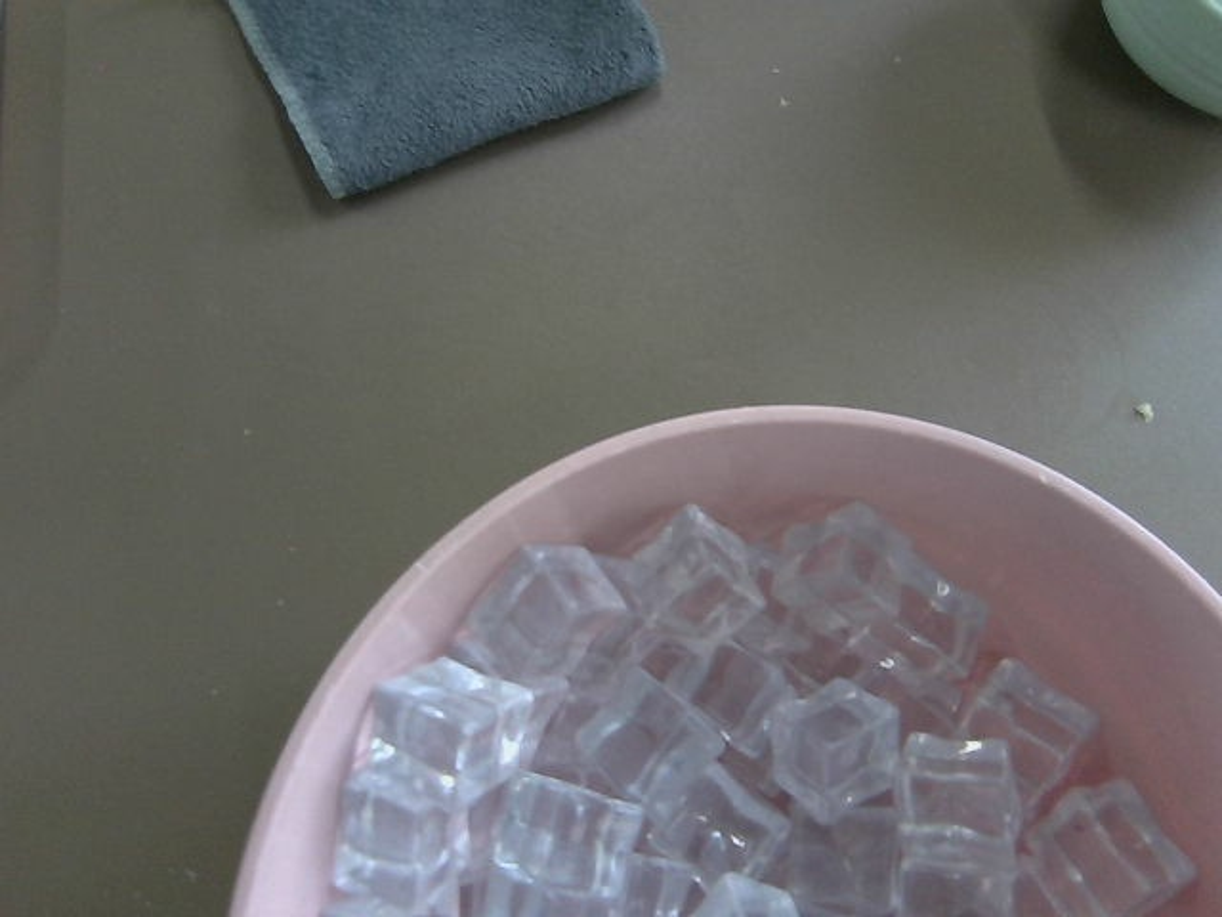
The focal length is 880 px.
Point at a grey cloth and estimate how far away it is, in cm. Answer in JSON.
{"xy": [392, 86], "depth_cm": 28.9}
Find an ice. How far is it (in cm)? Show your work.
Pixel: (833, 736)
Edge pixels: (778, 780), (894, 710)
Apparent span = √((894 − 778)² + (780 − 710)²) = 135 px
True span ≈ 3.1 cm
Depth = focal length × true span ÷ apparent span = 880 × 3.1 ÷ 135 = 20.2 cm
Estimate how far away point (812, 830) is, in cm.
19.8
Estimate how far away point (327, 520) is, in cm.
26.3
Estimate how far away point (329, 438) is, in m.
0.270
